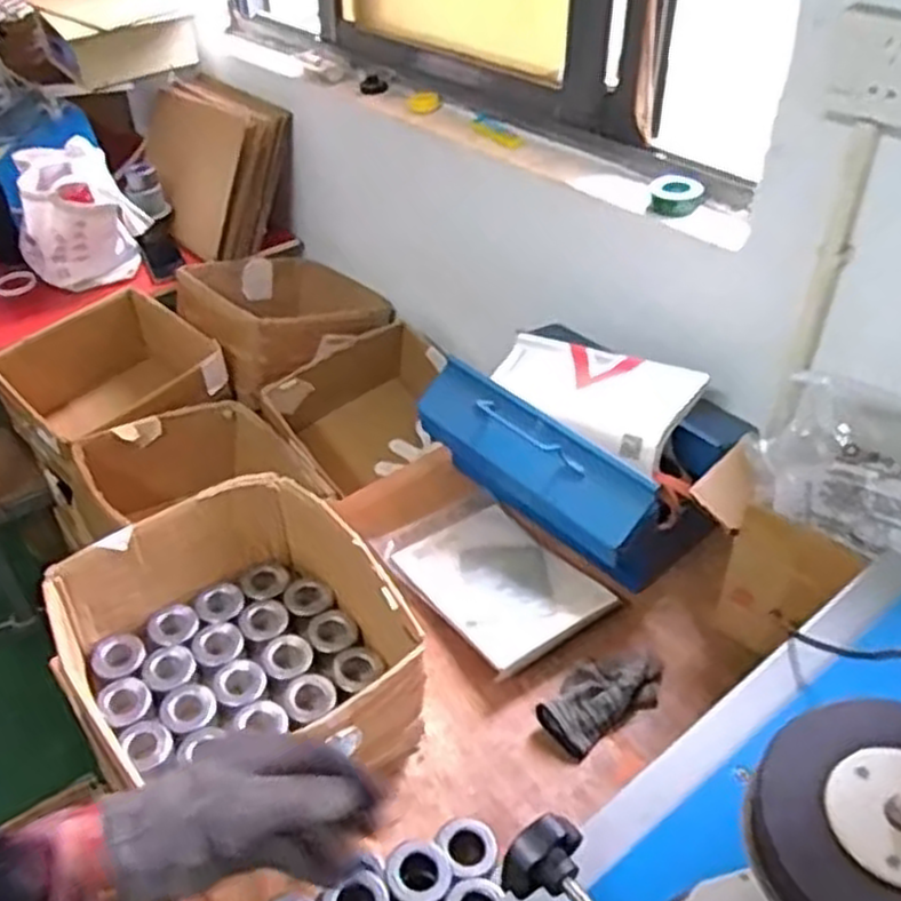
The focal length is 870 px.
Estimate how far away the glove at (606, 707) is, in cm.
98.7
